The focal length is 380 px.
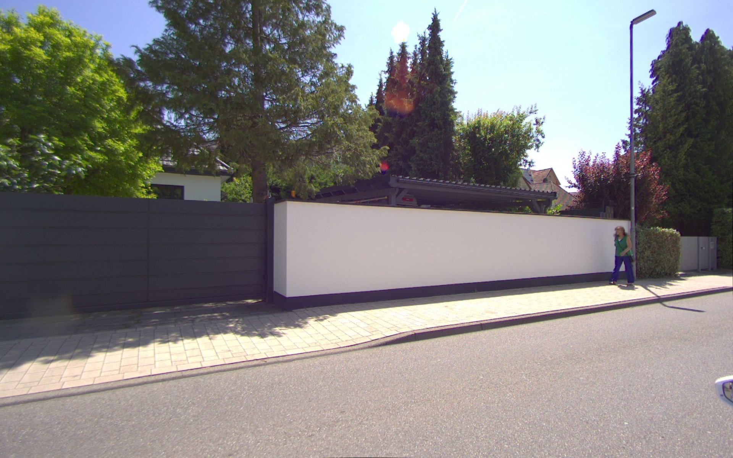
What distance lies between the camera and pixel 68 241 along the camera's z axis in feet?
18.7

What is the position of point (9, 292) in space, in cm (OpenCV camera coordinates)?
(-512, 83, 535)

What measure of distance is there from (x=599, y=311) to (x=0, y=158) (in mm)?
13712

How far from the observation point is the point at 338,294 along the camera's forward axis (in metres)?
7.05

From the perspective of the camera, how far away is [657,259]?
13.5 meters

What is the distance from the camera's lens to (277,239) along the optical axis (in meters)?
6.85

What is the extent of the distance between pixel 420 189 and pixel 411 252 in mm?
2841

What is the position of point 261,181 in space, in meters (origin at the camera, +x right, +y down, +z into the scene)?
(-2.53, -1.14, 8.79)

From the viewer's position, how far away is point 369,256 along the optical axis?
7.36m

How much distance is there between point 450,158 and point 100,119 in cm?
1523

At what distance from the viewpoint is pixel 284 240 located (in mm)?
6508

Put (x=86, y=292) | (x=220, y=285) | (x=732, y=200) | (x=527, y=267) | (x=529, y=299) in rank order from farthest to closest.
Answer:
(x=732, y=200) > (x=527, y=267) > (x=529, y=299) > (x=220, y=285) > (x=86, y=292)

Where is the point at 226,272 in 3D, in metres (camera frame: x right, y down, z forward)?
(-2.59, 0.71, 6.82)

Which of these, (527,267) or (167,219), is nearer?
(167,219)

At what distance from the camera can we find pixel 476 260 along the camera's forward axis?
352 inches

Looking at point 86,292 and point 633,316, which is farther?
point 633,316

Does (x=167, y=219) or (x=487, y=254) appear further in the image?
(x=487, y=254)

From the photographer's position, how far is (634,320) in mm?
6595

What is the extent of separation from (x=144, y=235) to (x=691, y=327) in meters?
9.21

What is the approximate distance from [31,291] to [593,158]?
633 inches

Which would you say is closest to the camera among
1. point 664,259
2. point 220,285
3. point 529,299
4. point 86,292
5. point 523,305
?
point 86,292

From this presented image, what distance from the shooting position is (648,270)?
13.3 m

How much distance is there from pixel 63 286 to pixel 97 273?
1.48 ft
